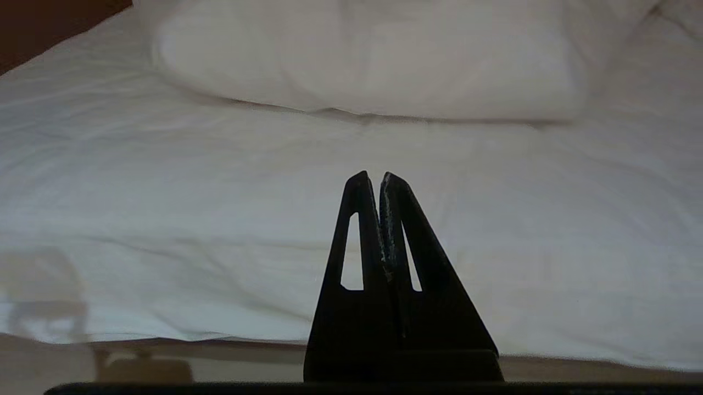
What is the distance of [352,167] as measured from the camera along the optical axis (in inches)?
20.19

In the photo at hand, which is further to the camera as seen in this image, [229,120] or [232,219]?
[229,120]

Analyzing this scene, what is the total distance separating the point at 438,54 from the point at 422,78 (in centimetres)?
3.8

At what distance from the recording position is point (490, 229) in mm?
452

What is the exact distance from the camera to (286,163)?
0.52 metres

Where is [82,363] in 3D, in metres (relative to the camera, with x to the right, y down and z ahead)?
(-0.659, 0.402, 0.862)

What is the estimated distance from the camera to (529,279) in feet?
1.51

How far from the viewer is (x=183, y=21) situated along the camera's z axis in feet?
1.77

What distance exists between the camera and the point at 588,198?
0.47m

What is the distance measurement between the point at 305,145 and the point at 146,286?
0.32 m

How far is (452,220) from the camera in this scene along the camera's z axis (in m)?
0.46

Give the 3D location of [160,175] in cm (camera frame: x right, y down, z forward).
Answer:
(-27.6, -3.3, 51.1)

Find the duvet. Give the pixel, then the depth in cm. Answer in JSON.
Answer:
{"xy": [373, 66], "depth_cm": 49.6}

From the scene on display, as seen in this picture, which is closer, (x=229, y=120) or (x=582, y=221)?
(x=582, y=221)

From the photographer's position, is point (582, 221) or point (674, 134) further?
point (674, 134)

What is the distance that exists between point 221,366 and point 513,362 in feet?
2.11

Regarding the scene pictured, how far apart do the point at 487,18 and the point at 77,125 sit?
0.67 meters

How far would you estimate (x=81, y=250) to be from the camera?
50.7 cm
